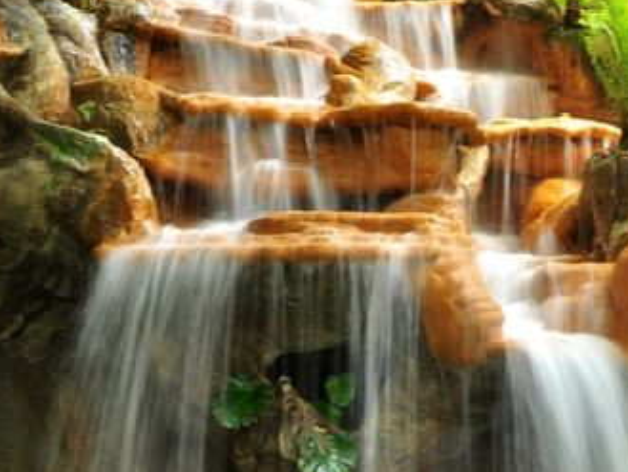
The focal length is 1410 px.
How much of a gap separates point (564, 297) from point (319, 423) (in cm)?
156

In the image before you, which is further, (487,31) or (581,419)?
(487,31)

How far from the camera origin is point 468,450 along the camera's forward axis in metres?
7.27

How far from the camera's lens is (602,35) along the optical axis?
9.77m

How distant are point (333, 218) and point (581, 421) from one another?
165 cm

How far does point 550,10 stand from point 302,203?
354 cm

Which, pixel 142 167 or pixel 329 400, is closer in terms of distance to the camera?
pixel 329 400

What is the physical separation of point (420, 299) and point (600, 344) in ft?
3.43

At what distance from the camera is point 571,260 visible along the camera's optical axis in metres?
8.37

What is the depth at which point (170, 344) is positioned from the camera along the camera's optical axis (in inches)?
289

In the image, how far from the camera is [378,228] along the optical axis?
24.0 feet

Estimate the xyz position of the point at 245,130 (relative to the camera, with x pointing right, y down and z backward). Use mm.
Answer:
(-429, -663, -8986)

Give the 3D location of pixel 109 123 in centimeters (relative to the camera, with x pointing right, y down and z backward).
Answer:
(-120, -67, -850)

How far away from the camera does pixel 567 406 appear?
23.7ft

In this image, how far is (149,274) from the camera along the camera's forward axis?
734 centimetres

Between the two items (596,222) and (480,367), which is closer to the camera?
(480,367)

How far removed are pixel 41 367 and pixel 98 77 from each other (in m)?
1.91

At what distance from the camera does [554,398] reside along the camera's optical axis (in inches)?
284

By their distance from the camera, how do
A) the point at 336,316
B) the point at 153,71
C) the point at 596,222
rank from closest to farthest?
1. the point at 336,316
2. the point at 596,222
3. the point at 153,71

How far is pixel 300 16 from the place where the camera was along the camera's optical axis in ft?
39.6

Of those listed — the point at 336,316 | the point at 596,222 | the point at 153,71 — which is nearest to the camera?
the point at 336,316

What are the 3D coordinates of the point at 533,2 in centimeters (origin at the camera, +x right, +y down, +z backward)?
(181, -193, -1152)

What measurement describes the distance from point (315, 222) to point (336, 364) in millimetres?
732
